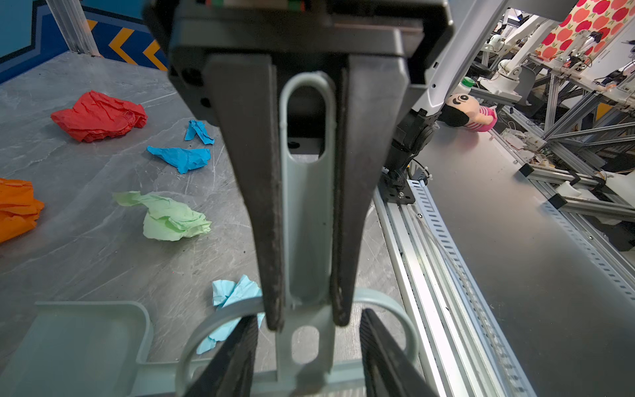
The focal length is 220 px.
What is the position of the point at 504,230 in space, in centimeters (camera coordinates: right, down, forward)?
(40.4, 6.9, 46.0)

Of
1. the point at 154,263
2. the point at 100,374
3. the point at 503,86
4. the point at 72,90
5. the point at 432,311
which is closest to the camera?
the point at 100,374

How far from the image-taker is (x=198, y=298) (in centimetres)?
25.7

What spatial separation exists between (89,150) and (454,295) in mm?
609

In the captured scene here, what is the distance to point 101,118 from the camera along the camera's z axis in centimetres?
38.6

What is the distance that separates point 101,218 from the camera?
29.1cm

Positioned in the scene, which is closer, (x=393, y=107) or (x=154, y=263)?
(x=393, y=107)

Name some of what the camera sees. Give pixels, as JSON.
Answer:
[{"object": "brush", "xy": [306, 213]}]

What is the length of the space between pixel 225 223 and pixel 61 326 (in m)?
0.180

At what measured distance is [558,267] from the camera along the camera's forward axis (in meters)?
0.425

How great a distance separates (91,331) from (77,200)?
173 millimetres

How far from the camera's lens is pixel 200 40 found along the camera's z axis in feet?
0.191

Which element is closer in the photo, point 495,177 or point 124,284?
point 124,284

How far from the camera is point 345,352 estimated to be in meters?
0.256

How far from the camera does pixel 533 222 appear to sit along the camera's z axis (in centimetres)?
50.1

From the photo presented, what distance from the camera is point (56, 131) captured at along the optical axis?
36.4 cm

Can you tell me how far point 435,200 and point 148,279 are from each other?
50.8 cm

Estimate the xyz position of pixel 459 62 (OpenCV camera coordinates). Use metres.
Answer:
(0.211, -0.173, 0.311)
